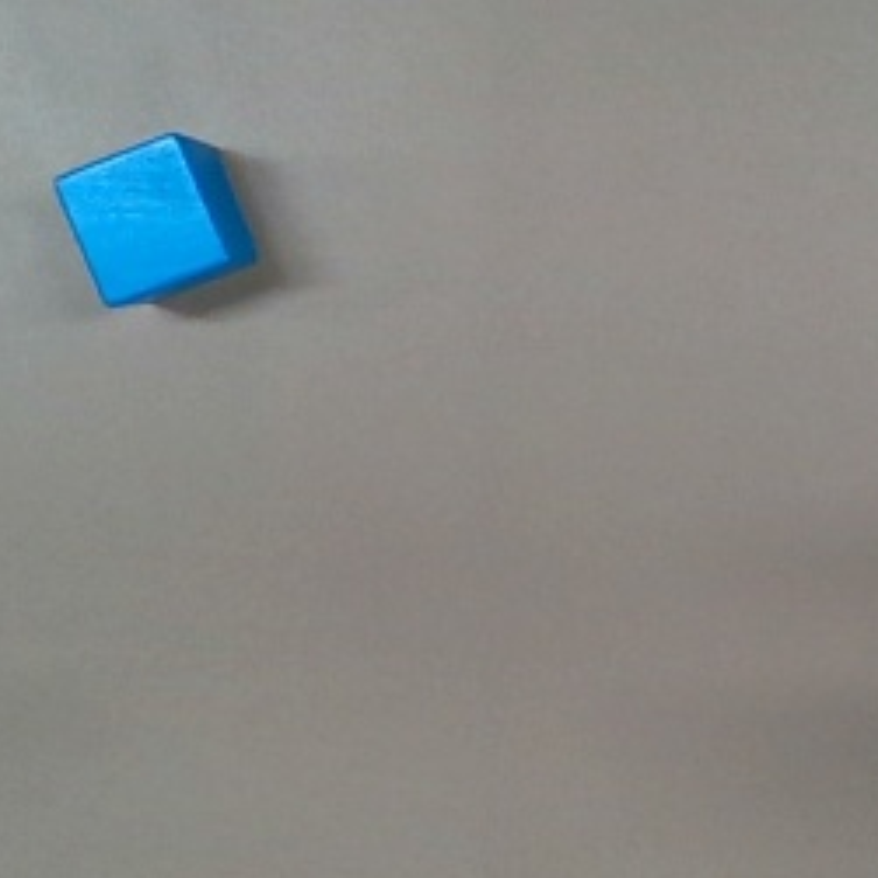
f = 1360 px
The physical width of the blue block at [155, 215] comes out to 2.2 inches.
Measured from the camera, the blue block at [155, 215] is 18.7 inches away.
